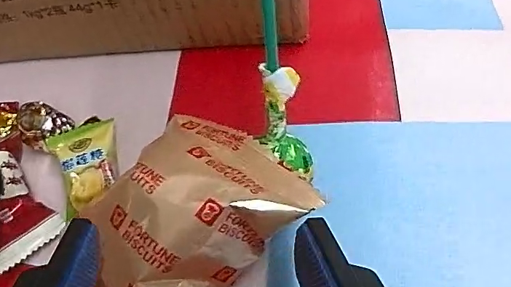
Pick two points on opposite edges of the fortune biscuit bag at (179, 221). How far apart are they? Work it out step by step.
Physical size ≈ 4.8 cm
Endpoints: (127, 170), (237, 277)
Size in the image = √((237 − 127)² + (277 − 170)²) = 153 px
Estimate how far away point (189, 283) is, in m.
0.128
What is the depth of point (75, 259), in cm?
10.0
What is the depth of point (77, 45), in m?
0.216
